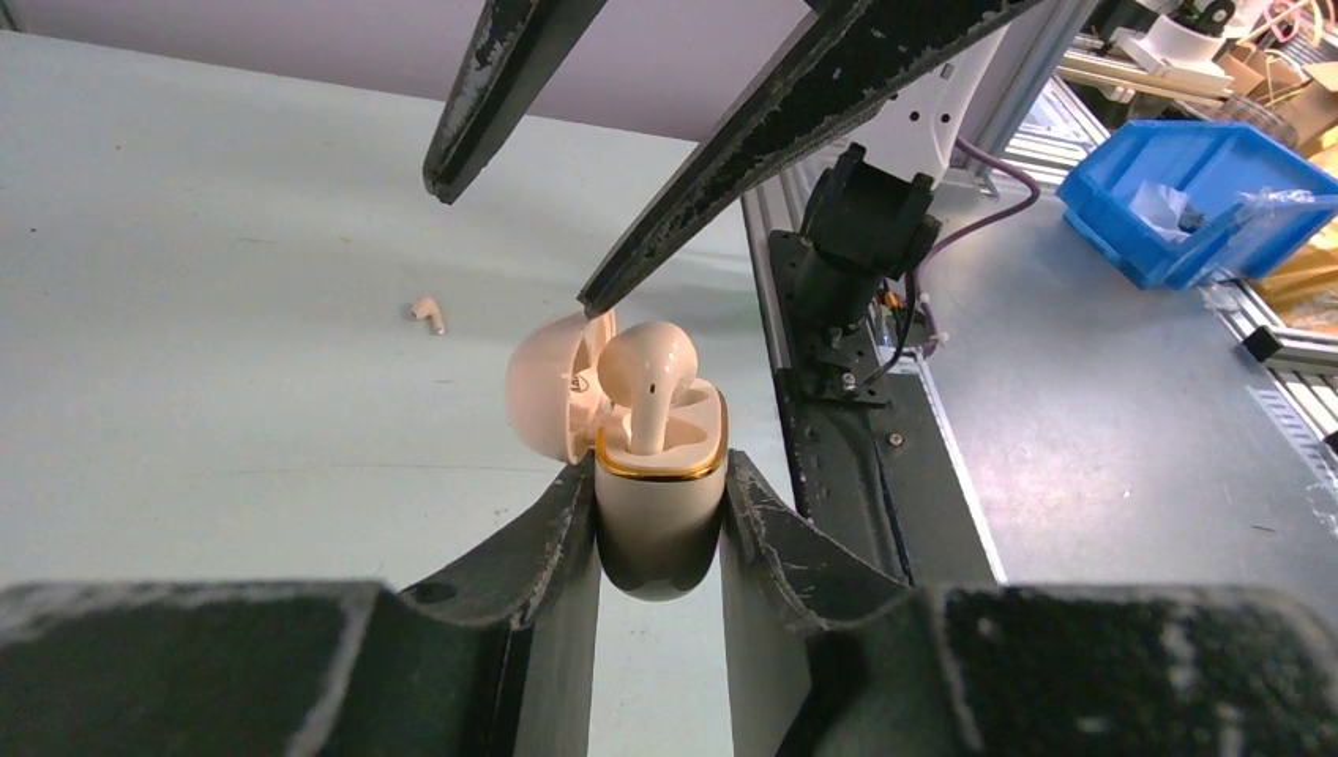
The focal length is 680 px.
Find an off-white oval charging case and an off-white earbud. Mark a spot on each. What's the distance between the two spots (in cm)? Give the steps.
Off-white oval charging case: at (657, 489), depth ≈ 10.8 cm
Off-white earbud: at (647, 361), depth ≈ 11.6 cm
Difference in the image plane ≈ 2.1 cm
Depth difference = 11.6 - 10.8 = 0.8 cm
Straight-line distance = sqrt(difference in the image plane^2 + depth difference^2) = sqrt(2.1^2 + 0.8^2) = 2.2 cm
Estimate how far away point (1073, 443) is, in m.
0.528
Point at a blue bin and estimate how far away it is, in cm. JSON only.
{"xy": [1218, 161], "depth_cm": 79.2}
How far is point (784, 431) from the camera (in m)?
0.486
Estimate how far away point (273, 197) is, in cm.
53.4
